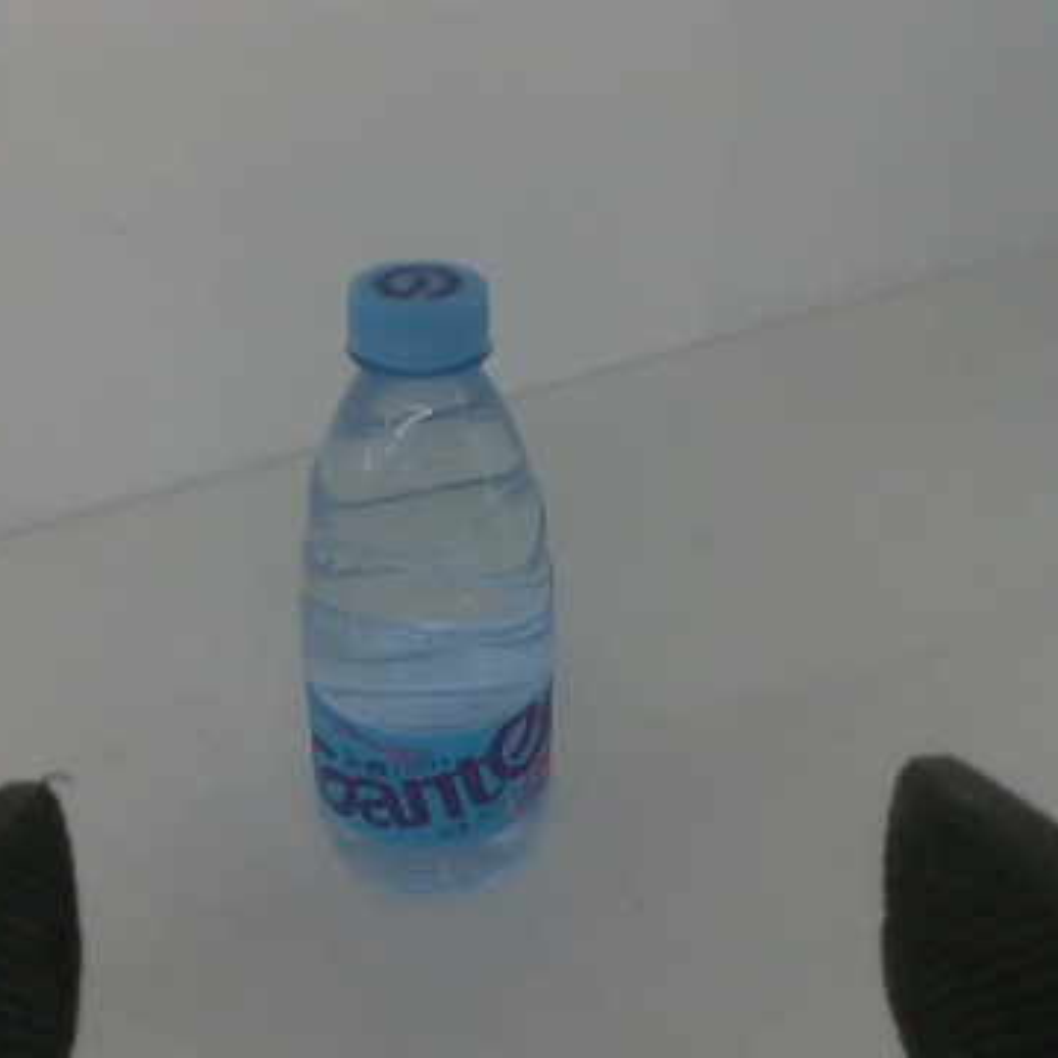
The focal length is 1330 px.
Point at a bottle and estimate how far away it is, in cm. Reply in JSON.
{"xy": [424, 583], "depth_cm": 30.2}
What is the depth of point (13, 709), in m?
0.43
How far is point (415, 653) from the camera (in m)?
0.31
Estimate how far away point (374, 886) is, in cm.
37.0
